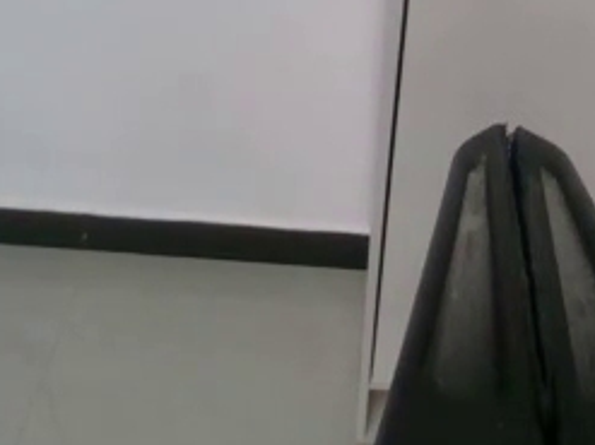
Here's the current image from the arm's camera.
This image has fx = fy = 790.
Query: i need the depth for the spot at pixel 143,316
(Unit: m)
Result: 1.062 meters.
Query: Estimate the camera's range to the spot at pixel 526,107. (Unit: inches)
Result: 20.2 inches.
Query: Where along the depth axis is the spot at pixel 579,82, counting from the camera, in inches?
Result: 19.5 inches.
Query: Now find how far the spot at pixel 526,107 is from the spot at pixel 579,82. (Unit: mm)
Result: 39 millimeters.
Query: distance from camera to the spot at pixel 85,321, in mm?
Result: 1062 millimeters.
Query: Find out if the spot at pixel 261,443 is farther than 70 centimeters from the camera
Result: Yes.
